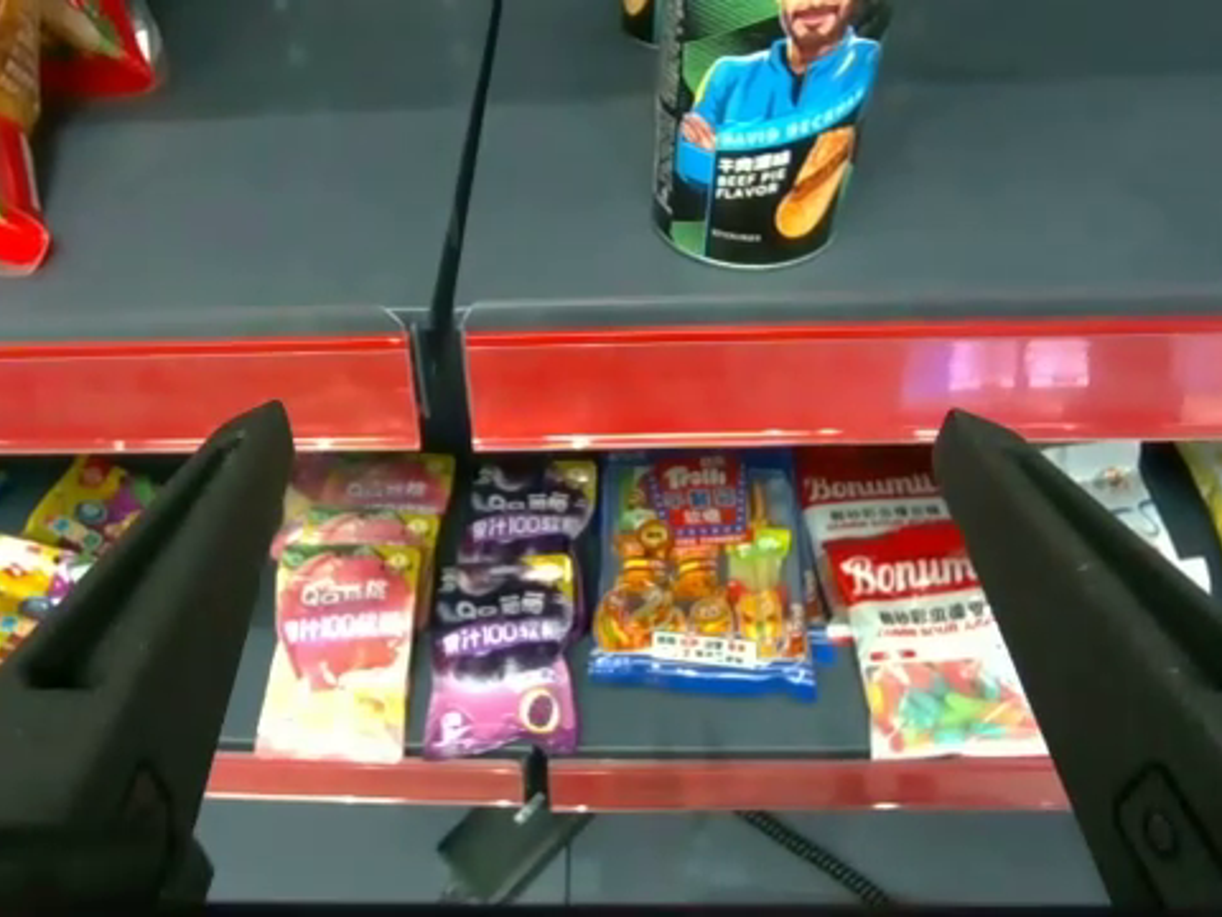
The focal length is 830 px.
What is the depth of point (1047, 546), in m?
0.099
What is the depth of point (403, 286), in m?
0.278
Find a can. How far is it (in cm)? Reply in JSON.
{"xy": [770, 64], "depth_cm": 21.8}
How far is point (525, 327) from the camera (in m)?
0.264
